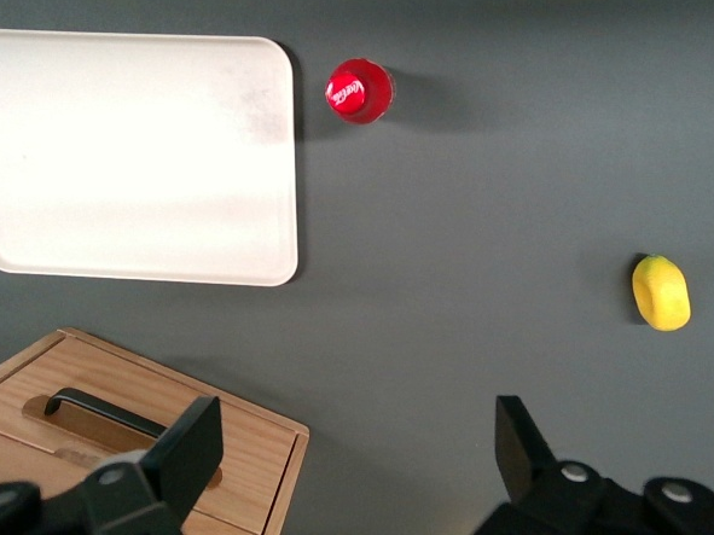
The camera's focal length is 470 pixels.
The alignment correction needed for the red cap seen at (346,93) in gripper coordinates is 15 millimetres to the left and 132 millimetres up.
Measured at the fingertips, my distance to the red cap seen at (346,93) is 211 millimetres.
